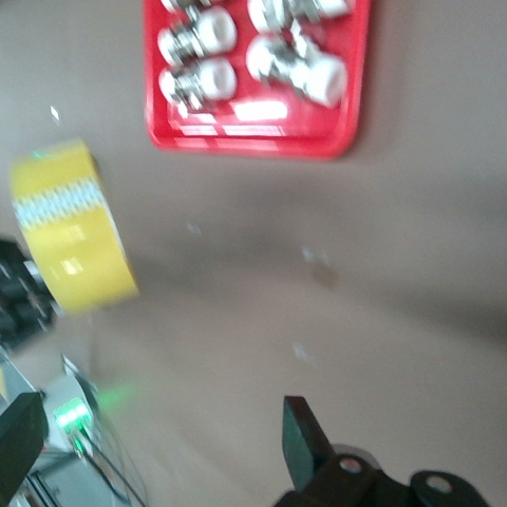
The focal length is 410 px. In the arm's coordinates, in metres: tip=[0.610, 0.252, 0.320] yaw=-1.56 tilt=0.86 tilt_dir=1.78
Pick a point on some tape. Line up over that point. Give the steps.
Tape: at (69, 227)
Spot straight below the gripper: (447, 255)
Offset right in the image ≈ -0.141 m
Offset up in the image ≈ 0.049 m
Image right, in the arm's axes = (cos(yaw), sin(yaw)) = (cos(-1.56), sin(-1.56)) = (0.011, -1.000)
Image up, in the arm's axes = (-sin(yaw), cos(yaw)) = (1.000, 0.011)
Move = offset right · image right + offset up · image up = -0.141 · (0.011, -1.000) + 0.049 · (1.000, 0.011) = (0.047, 0.142) m
Goal = tip + move = (0.610, 0.252) + (0.047, 0.142) = (0.657, 0.394) m
Length of the move = √(0.047² + 0.142²) = 0.150 m
Lined up already (within 0.02 m)? 0.150 ≥ 0.02, so no
